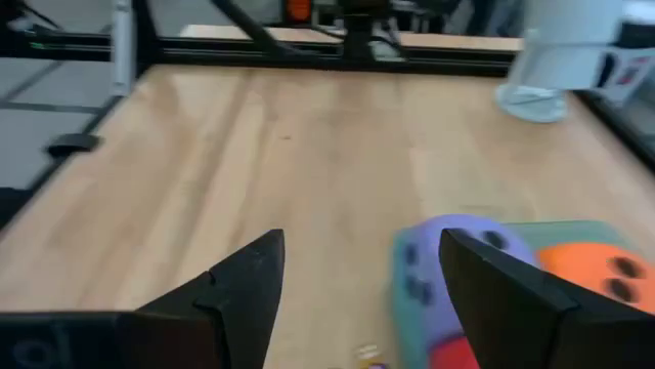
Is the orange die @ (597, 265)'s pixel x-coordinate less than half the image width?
no
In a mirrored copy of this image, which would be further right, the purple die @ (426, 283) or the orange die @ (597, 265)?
the purple die
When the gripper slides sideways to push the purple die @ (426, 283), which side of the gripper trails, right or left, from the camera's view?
left
